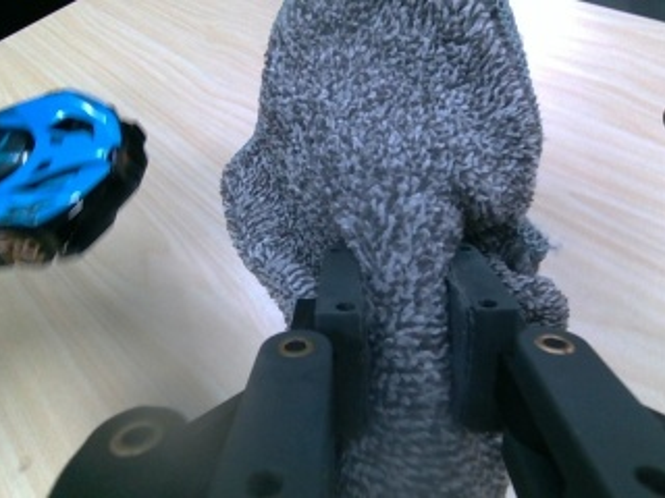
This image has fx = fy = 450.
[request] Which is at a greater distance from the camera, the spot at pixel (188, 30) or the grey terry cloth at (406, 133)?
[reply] The spot at pixel (188, 30)
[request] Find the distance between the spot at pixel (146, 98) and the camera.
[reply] Roughly 13.9 inches
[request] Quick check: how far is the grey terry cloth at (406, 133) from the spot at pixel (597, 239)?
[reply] Roughly 6.6 inches
